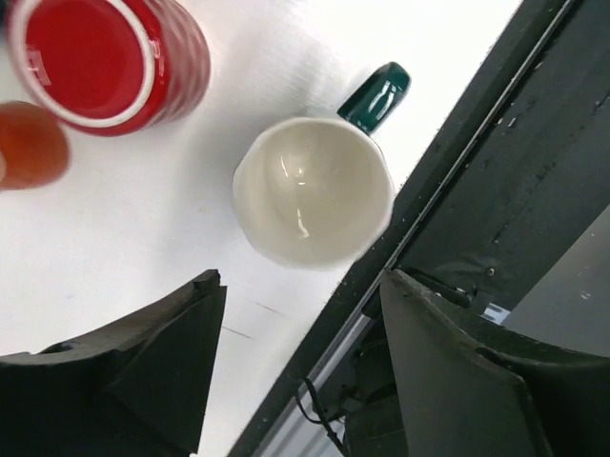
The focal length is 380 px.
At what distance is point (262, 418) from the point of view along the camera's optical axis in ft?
1.378

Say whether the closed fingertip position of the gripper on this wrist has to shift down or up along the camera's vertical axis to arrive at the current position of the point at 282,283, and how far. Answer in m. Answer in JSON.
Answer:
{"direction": "down", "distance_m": 0.028}

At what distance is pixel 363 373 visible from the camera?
34.6cm

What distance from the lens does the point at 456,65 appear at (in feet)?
0.885

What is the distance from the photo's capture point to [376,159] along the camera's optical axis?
187mm

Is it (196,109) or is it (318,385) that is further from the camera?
(318,385)

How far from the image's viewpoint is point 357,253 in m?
0.205

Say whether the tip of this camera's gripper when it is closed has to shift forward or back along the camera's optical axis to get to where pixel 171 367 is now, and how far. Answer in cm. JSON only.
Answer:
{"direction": "back", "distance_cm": 5.8}

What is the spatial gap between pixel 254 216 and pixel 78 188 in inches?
7.60

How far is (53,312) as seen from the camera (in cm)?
35.5

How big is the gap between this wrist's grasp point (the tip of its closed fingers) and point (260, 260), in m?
0.188

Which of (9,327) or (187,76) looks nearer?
(187,76)

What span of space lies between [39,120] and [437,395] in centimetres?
31.9

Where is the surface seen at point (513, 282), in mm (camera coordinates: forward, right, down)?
(344, 191, 44)

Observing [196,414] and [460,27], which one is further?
[460,27]

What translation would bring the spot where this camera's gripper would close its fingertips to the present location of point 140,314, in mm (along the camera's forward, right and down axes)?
(-53, -42, 4)

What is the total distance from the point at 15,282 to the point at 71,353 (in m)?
0.355

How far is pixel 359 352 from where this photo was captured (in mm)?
369

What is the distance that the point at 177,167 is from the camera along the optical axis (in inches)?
11.78

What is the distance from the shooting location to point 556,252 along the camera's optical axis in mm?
333

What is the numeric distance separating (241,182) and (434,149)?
176mm

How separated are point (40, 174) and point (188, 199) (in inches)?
4.16

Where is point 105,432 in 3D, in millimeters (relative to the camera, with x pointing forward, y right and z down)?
(65, -36, 35)

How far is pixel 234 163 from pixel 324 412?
285mm

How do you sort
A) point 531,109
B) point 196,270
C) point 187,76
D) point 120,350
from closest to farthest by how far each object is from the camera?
point 120,350
point 187,76
point 531,109
point 196,270

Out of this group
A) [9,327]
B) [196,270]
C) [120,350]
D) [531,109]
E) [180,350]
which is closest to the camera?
[120,350]

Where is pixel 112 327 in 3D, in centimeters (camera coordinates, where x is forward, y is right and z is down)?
(8.9, -4.7, 2.2)
